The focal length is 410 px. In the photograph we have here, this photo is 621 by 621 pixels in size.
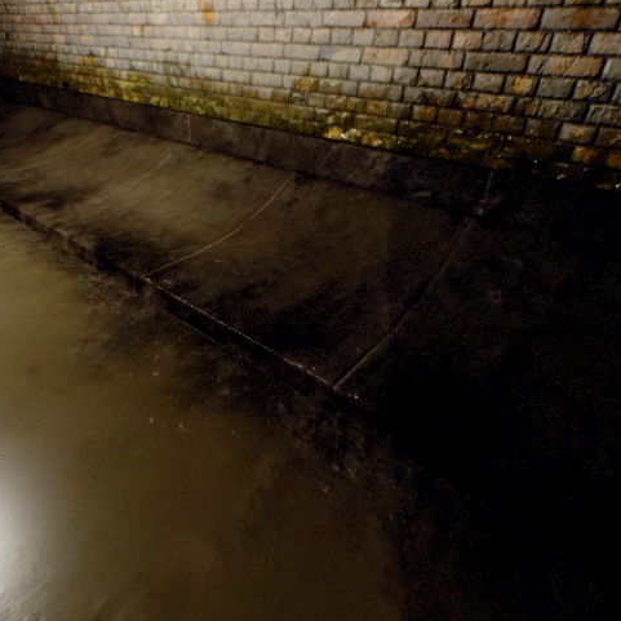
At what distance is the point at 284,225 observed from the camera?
257cm

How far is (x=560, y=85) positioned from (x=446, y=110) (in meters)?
0.55

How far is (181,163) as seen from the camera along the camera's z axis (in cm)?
330

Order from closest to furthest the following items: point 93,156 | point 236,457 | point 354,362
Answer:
point 236,457
point 354,362
point 93,156

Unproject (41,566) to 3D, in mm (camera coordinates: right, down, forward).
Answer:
(-697, 658, 1071)

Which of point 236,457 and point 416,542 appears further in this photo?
point 236,457

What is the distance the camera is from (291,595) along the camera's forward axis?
1.07m

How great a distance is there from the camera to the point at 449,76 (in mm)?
2226

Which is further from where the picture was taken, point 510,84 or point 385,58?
point 385,58

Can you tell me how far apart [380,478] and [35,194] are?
10.8ft

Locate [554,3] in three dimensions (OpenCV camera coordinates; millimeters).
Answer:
(1103, -1397, 1860)

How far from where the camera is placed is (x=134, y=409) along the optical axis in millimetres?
1542

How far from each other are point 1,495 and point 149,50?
3.74 meters

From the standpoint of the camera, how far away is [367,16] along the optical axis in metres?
2.35

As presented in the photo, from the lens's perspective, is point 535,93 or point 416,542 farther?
point 535,93

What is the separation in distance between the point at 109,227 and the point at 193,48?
1.73 metres

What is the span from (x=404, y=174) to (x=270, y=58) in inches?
52.6

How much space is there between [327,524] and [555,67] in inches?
87.0

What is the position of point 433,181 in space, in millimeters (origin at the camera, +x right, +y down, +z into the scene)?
(708, -756, 2400)

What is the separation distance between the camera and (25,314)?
1997 mm

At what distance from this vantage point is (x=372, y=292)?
2.07 meters

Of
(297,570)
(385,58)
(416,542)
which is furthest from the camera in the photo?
(385,58)

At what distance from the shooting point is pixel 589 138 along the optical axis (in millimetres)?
1989
